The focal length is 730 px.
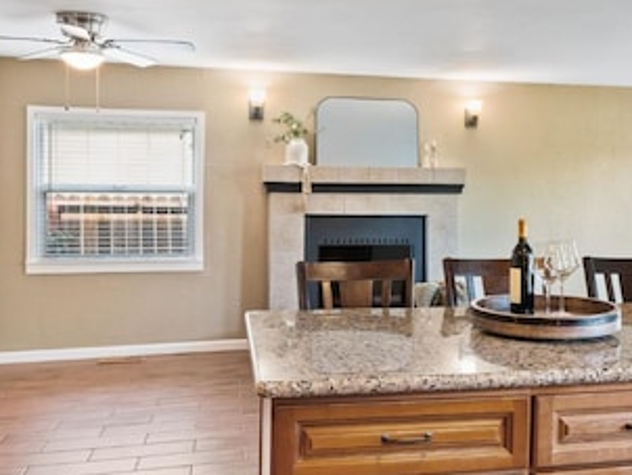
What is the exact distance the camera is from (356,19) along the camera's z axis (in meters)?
4.30

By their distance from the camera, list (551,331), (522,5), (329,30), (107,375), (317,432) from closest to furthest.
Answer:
(317,432) → (551,331) → (522,5) → (329,30) → (107,375)

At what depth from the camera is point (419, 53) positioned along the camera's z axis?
206 inches

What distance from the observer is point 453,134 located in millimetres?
6404

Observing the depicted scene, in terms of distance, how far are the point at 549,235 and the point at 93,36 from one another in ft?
13.7

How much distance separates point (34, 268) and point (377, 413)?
4.88 m

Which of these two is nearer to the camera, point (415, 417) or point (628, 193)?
point (415, 417)

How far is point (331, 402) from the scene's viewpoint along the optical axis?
1.70 meters

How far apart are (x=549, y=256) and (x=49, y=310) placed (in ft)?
15.3

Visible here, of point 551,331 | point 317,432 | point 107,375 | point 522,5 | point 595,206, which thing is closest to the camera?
point 317,432

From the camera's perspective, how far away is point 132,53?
17.4ft

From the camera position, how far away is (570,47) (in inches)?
191

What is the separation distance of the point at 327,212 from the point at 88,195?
1882 mm

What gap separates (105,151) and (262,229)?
4.54ft

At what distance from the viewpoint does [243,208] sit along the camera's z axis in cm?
623

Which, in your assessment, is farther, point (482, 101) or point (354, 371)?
point (482, 101)

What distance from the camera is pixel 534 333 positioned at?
82.6 inches

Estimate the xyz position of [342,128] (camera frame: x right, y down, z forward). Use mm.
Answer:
(242, -929, 6198)

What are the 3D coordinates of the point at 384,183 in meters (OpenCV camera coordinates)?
(0.59, -0.46, 6.09)

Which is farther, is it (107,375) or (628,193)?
(628,193)

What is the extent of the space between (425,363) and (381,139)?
455 cm

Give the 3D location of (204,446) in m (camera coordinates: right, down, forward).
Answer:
(-0.55, 1.06, 3.91)

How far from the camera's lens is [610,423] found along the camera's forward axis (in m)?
1.77
